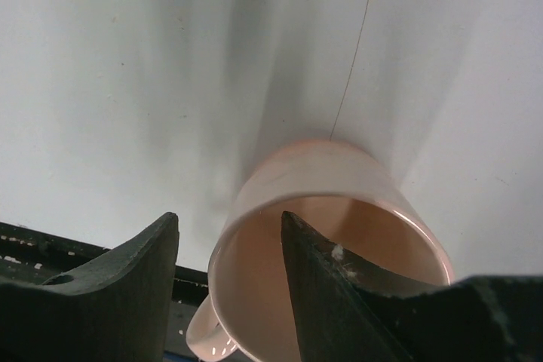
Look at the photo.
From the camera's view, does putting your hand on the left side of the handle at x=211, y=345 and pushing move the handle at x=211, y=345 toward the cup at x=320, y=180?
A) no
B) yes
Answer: B) yes
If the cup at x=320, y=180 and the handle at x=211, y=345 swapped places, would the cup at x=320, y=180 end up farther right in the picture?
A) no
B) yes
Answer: A) no
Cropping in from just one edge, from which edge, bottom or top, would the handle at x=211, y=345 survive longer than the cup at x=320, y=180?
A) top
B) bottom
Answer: A) top
